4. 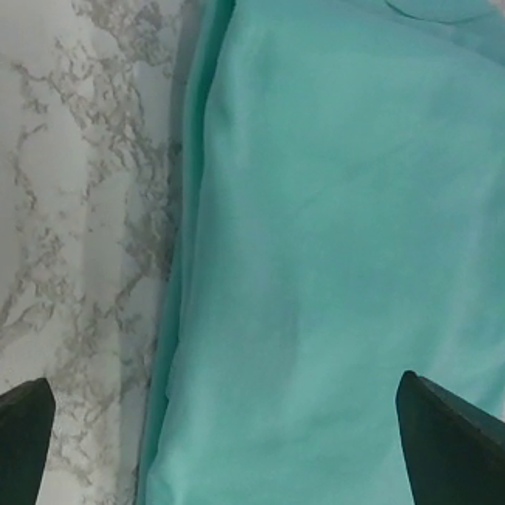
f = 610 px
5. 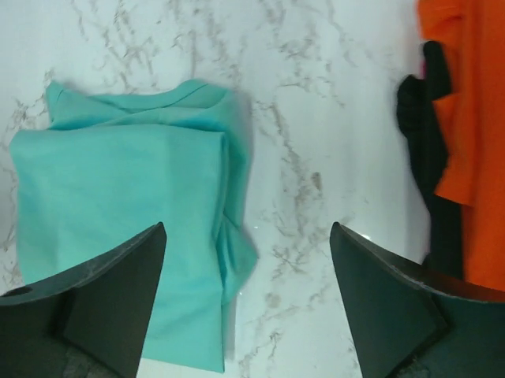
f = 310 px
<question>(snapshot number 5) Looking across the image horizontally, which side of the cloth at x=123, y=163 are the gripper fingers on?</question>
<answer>right</answer>
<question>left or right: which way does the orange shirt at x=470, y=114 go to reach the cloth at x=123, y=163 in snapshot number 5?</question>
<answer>left</answer>
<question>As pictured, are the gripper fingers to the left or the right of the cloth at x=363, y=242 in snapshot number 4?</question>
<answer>left</answer>
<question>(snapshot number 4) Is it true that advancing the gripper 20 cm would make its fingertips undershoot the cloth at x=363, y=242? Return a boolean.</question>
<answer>false</answer>
